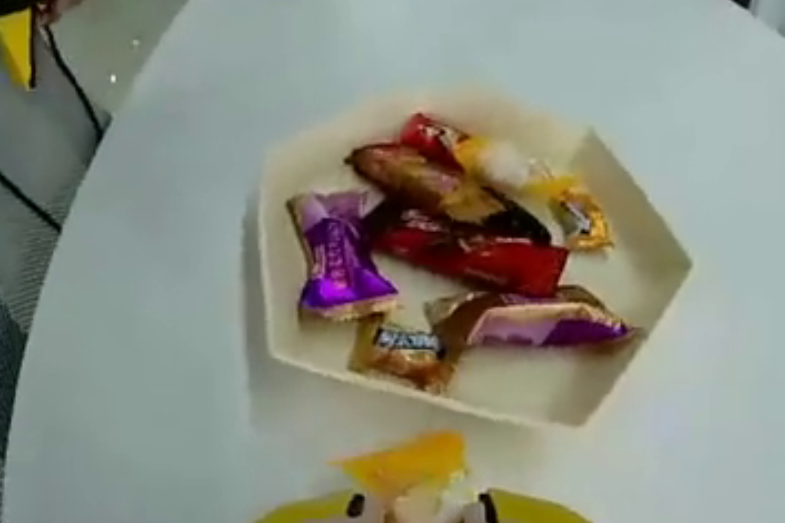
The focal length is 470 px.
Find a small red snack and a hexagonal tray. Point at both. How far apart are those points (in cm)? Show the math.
Small red snack: pixel (517, 265), depth ≈ 20.4 cm
Hexagonal tray: pixel (517, 386), depth ≈ 19.1 cm
Offset in the image plane ≈ 5.1 cm
Depth offset = 20.4 - 19.1 = 1.3 cm
Total distance = √(offset in the image plane² + depth offset²) = √(5.1² + 1.3²) = 5.3 cm
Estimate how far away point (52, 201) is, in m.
0.251
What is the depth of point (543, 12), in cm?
48.6
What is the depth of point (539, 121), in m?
0.274
